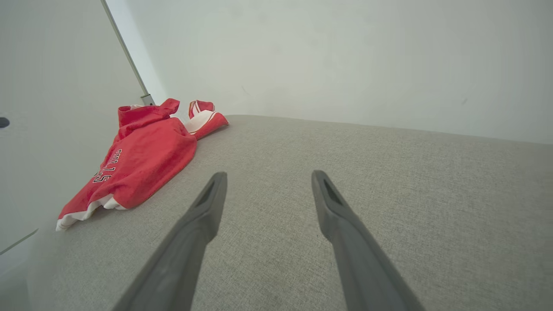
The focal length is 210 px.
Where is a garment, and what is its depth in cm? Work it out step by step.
Location: (152, 149)
Opposite edges: (58, 230), (171, 118)
Apparent span = √((171 − 58)² + (230 − 118)²) = 159 px
Actual span ≈ 25.1 cm
Distance = focal length × actual span / apparent span = 210 × 25.1 / 159 = 33.2 cm
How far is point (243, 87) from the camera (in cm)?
74.7
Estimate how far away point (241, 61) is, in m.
0.69
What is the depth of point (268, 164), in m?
0.32
